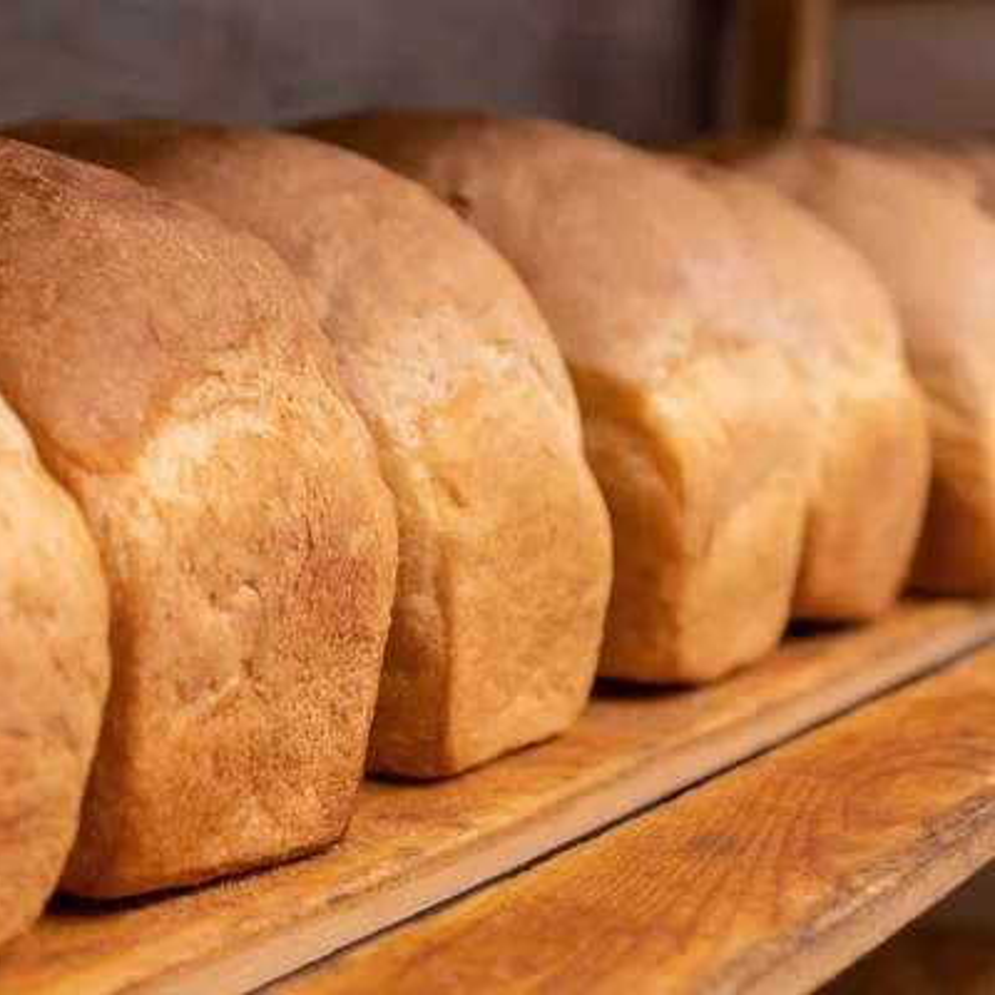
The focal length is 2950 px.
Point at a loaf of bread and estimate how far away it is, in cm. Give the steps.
Position in the image: (175, 496)
Opposite edges: (48, 152), (302, 846)
Size in pixels = √((302 − 48)² + (846 − 152)²) = 739 px
Physical size ≈ 17.0 cm
Depth = focal length × physical size ÷ size in pixels = 2950 × 17.0 ÷ 739 = 67.9 cm
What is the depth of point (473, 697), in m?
0.779
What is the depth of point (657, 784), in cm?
80.2
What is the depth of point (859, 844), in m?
0.754
